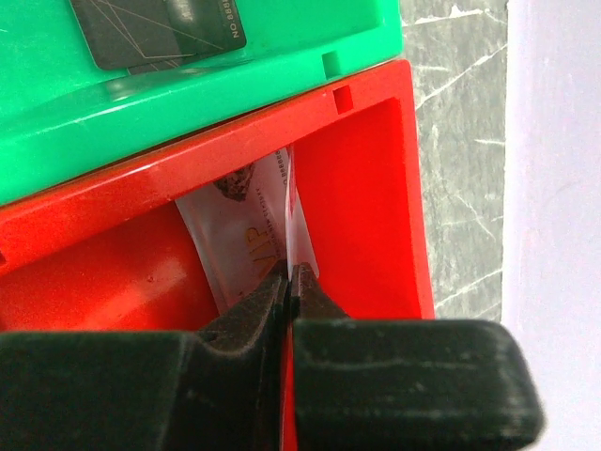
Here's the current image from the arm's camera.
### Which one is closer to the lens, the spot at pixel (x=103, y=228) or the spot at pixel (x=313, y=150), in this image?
the spot at pixel (x=103, y=228)

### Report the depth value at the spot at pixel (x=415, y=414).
around 29 mm

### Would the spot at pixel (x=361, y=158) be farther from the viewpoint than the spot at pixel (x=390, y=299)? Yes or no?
no

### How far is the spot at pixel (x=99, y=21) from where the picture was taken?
around 126 mm

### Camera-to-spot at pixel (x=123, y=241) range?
around 142 mm

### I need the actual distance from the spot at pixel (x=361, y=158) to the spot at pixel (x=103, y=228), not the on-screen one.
around 95 mm

